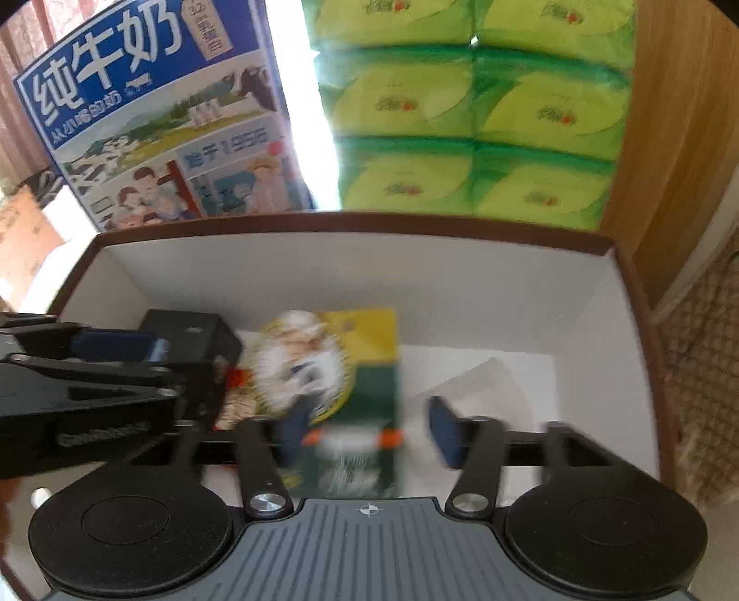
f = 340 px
Query: Which is the more distant of the point at x=511, y=364 and the point at x=235, y=548? Tell me briefly.
Result: The point at x=511, y=364 is the farther one.
Query: i need the depth for the blue milk carton box at pixel x=157, y=115
Tell me briefly.
Result: The blue milk carton box at pixel x=157, y=115 sits about 202 mm away.
Query: So how far away from us is the point at x=632, y=210 in this picture? Tell me briefly.
Result: Approximately 412 mm.
Query: Any idea how far the point at x=305, y=368 is from the blue milk carton box at pixel x=157, y=115? Tell me briefly.
Result: Straight line: 235 mm.
Query: I want to know how far the point at x=498, y=169 is from the camera. Tell me briefly.
Result: The point at x=498, y=169 sits about 263 mm away.
